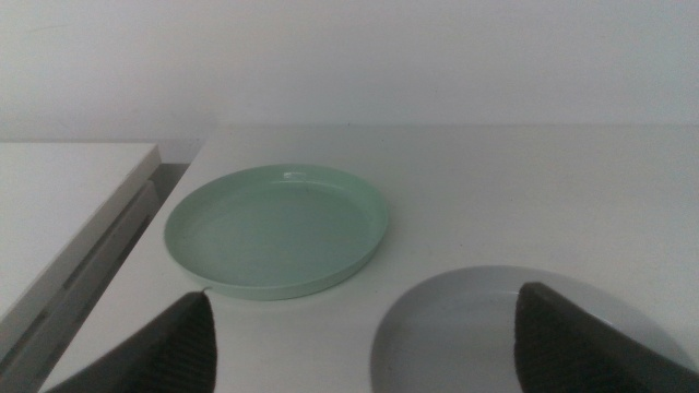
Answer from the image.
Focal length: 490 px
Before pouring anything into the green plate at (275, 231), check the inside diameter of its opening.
~0.185 metres
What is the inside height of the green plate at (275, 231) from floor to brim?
~0.015 metres
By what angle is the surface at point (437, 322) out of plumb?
~89°
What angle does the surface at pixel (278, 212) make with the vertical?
~90°
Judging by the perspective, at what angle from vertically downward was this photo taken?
~58°
